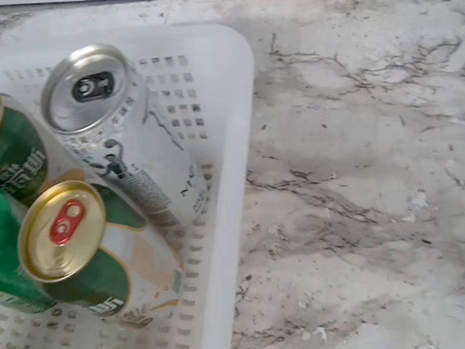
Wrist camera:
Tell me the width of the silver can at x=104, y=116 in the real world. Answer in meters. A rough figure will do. My estimate is 0.05 meters.
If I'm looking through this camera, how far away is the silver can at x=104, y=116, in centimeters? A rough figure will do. It's about 20 centimeters away.
